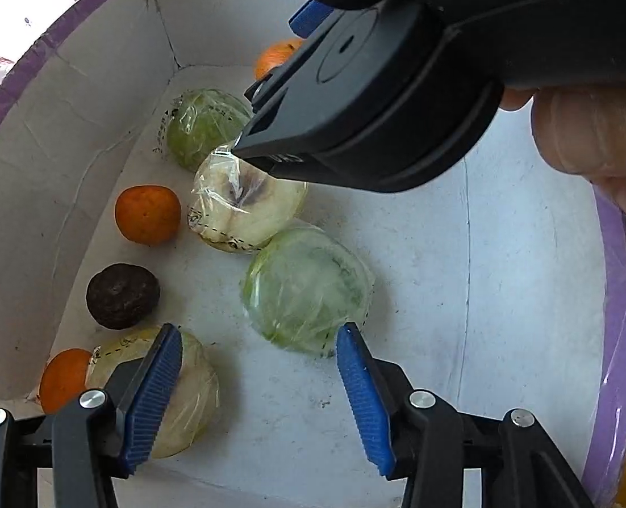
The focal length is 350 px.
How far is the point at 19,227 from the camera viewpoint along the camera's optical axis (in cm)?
13.3

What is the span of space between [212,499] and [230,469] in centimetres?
1.9

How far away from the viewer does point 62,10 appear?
0.616 meters

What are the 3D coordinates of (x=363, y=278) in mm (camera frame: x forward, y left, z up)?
(168, -24, -12)

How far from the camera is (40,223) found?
5.90 inches

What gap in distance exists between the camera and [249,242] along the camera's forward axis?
0.546ft

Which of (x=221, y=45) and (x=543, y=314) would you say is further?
(x=221, y=45)

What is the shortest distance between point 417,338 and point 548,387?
0.087 metres

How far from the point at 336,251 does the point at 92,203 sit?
158mm

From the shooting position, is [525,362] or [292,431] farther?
[292,431]

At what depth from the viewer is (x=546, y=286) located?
11.9cm

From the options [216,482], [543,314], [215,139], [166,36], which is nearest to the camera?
[543,314]

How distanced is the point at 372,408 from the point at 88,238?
0.200 m

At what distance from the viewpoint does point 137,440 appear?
0.065 metres

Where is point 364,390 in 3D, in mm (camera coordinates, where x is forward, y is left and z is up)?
(92, -15, -38)

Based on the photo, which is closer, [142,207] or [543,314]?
[543,314]

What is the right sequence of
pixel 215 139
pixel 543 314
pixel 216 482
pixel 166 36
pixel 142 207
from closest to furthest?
pixel 543 314
pixel 216 482
pixel 142 207
pixel 215 139
pixel 166 36

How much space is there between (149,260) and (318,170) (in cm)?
15.3

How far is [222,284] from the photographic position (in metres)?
0.187

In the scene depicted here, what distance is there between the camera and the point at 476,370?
0.159 meters

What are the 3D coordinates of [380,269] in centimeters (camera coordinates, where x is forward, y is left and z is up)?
(19.2, -3.8, -0.9)

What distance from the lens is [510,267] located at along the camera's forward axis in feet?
0.500

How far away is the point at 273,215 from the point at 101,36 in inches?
6.32
